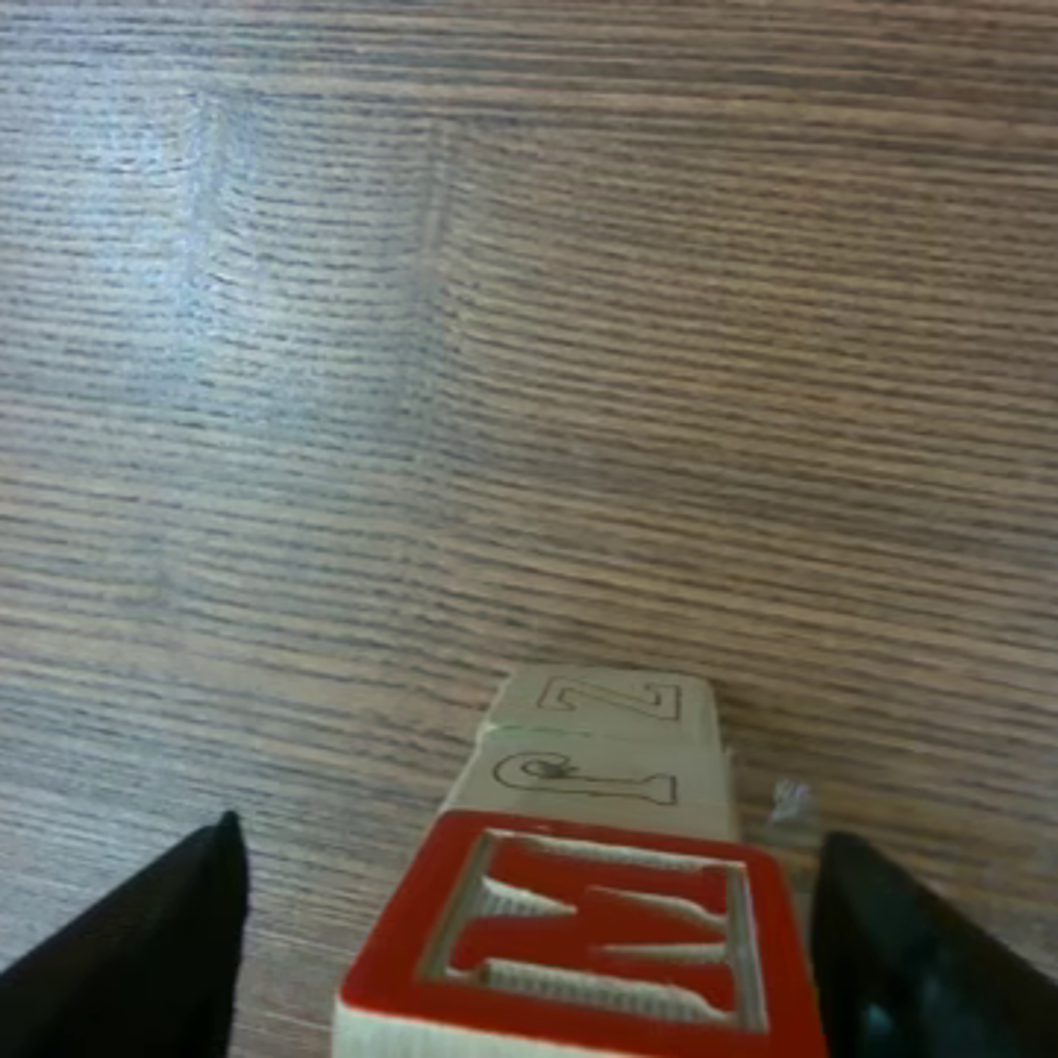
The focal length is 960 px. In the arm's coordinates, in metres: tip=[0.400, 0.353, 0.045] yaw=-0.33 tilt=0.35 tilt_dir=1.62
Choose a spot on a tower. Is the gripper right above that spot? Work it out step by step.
Tower: at (583, 839)
Spot straight below the gripper: (577, 710)
Gap right in the image ~ 0.007 m
Gap up in the image ~ 0.009 m (measured in the arm's xy plane; from this camera angle, the point appears below the landing spot)
Image right, in the arm's axes = (cos(yaw), sin(yaw)) = (cos(-0.33), sin(-0.33)) = (0.946, -0.324)
Image up, in the arm's axes = (-sin(yaw), cos(yaw)) = (0.324, 0.946)
Move = gap right * image right + gap up * image up = 0.007 * (0.946, -0.324) + 0.009 * (0.324, 0.946) = (0.010, 0.006) m
New position = tip + move = (0.400, 0.353) + (0.010, 0.006) = (0.410, 0.359) m
Length of the move = sqrt(0.010**2 + 0.006**2) = 0.012 m
Lined up (within 0.02 m)? 0.012 < 0.02, so yes
